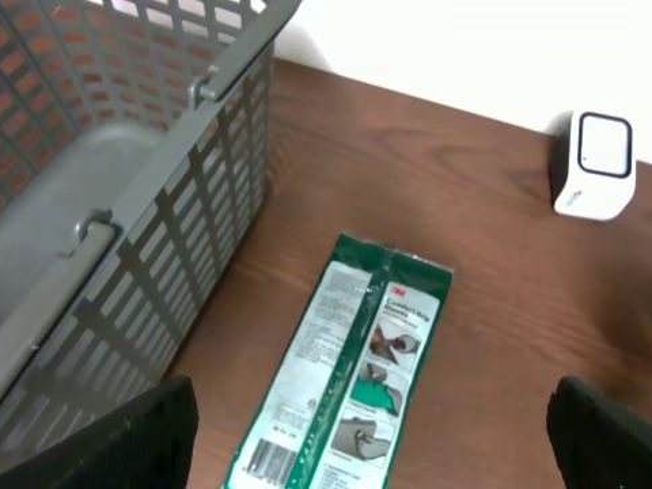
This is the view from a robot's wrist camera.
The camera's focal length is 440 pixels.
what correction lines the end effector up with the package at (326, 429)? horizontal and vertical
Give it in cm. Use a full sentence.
The alignment correction needed for the package in the end effector's frame is 4.0 cm to the left and 26.2 cm down.
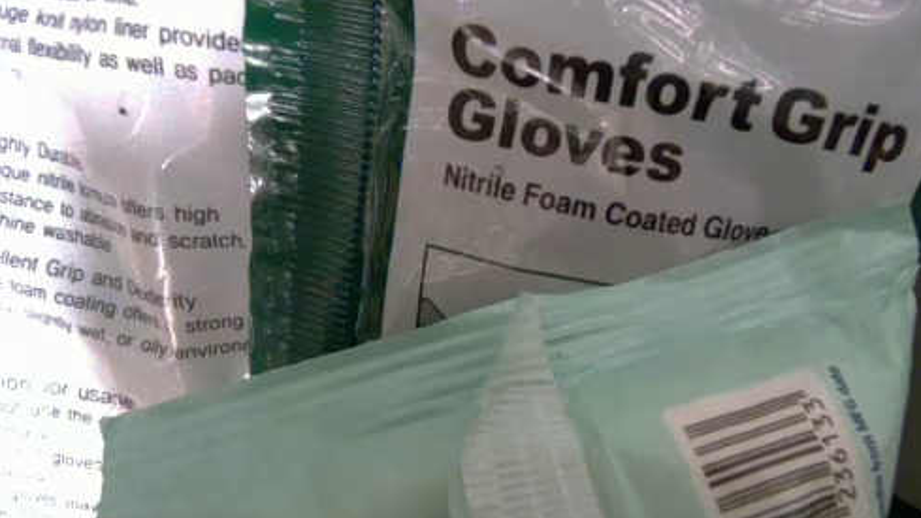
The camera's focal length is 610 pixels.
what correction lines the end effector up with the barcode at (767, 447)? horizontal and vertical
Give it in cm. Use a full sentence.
The alignment correction needed for the barcode in the end effector's frame is 2.5 cm to the right and 2.8 cm up.
